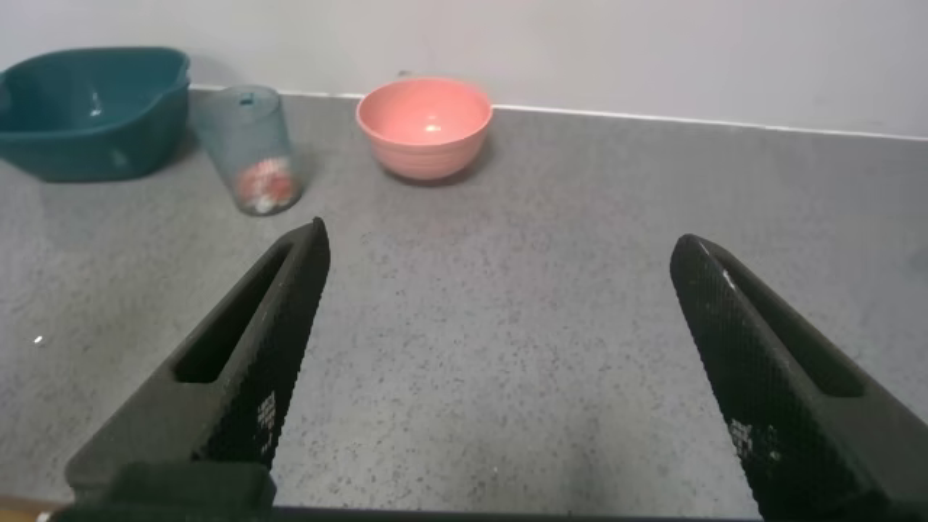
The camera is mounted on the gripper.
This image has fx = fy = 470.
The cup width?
7.2 cm
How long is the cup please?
13.6 cm
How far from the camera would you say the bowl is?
58.0 cm
